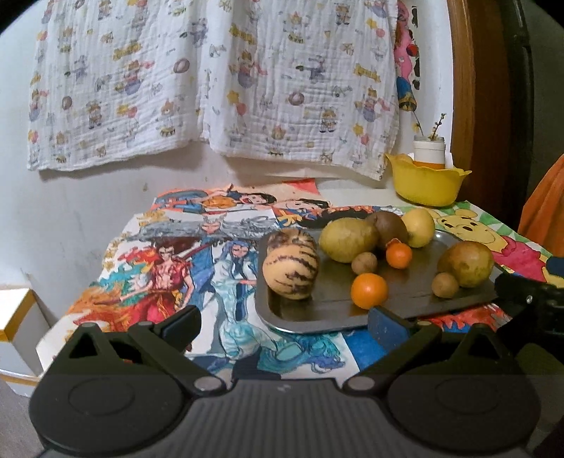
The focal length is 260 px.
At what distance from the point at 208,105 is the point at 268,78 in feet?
0.474

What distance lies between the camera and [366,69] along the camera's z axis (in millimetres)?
499

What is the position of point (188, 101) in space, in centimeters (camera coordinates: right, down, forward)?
(-20.4, -30.3, 46.8)

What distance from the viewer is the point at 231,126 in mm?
471

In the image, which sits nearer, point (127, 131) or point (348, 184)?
point (127, 131)

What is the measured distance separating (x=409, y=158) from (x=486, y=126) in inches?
11.00

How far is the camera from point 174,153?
0.532 meters

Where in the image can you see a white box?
(14, 317)

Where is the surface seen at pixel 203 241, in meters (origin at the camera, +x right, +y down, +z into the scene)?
(-0.109, -0.004, 0.340)

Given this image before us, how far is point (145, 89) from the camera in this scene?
43.9 cm

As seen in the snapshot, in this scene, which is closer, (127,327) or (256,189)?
(127,327)

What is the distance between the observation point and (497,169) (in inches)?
22.19

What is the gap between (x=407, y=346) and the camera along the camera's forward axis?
0.246 ft

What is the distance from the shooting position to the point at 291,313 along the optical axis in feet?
0.757

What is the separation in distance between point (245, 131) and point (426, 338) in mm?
509

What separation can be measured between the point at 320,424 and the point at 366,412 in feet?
0.034

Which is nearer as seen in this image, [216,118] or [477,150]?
[216,118]

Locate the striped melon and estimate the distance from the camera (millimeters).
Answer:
[291, 270], 221 millimeters

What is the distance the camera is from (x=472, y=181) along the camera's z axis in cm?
56.3
